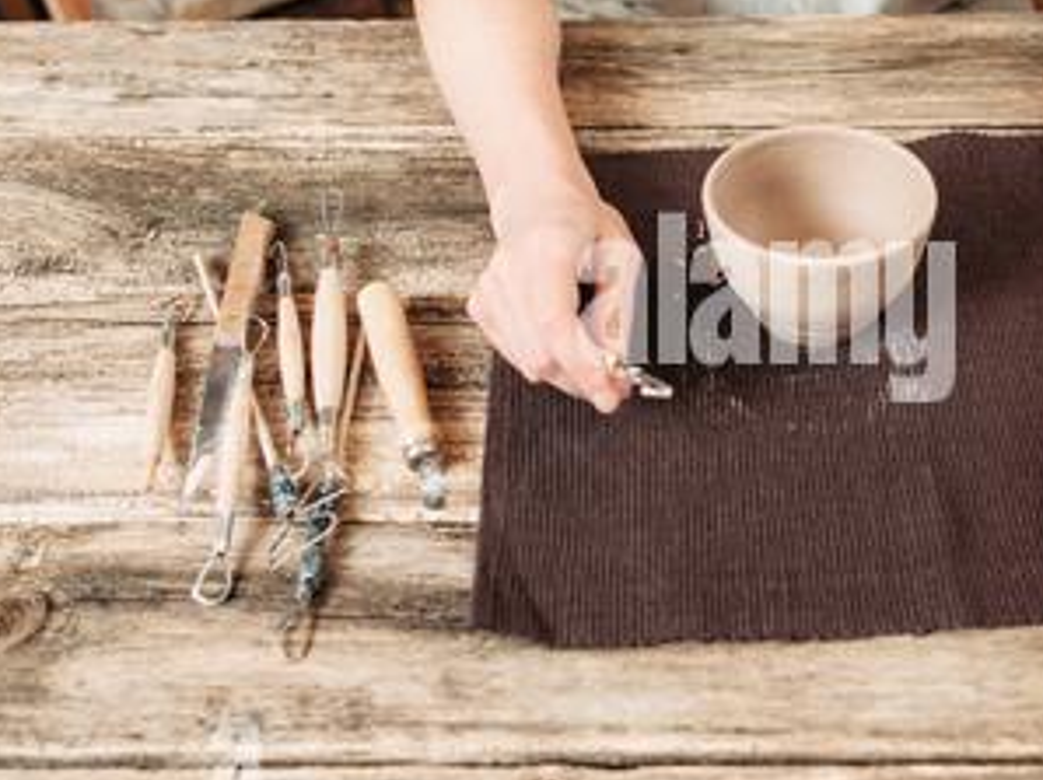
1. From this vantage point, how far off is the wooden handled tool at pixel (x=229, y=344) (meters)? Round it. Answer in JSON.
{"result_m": 1.01}
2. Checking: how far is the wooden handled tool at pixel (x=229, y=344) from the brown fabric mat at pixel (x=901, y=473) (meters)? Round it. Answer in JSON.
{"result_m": 0.32}
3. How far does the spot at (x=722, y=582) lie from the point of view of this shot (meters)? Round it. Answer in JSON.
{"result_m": 0.92}
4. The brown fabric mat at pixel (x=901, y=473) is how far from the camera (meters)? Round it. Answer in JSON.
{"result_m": 0.96}
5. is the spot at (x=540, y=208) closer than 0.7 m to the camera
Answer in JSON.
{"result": false}
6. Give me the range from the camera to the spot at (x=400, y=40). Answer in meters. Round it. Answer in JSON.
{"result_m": 1.21}
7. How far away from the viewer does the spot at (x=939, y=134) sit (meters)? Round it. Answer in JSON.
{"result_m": 1.14}
